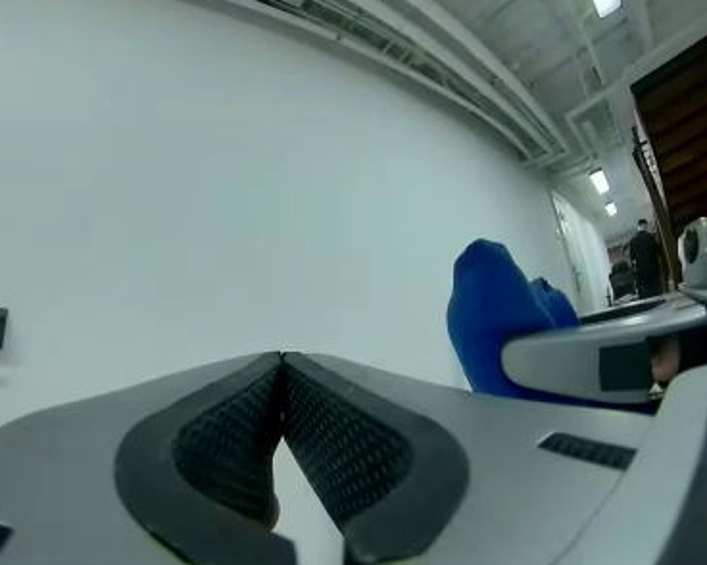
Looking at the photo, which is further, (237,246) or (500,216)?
(500,216)

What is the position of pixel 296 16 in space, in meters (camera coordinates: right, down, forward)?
(-0.218, -1.347, 1.068)

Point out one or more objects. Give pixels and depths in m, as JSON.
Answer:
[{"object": "cloth", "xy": [500, 312], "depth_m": 0.165}]

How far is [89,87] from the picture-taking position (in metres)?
0.546

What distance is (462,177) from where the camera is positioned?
1.943 m

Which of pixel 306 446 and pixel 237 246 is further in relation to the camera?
pixel 237 246

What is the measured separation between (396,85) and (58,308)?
2.148 meters

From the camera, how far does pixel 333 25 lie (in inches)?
51.32

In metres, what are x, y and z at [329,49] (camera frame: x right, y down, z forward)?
(-0.074, -1.353, 1.352)

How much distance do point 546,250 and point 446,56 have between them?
2.235 meters

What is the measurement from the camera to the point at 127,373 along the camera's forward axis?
1.977 ft

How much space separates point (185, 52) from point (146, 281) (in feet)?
3.104

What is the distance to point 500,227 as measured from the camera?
2.182 metres

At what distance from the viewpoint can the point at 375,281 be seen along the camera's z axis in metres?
1.216

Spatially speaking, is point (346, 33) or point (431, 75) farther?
point (431, 75)

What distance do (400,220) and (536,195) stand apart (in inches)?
105.90

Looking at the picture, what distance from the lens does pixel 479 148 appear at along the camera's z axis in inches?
90.91

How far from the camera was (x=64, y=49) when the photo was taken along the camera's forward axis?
464mm
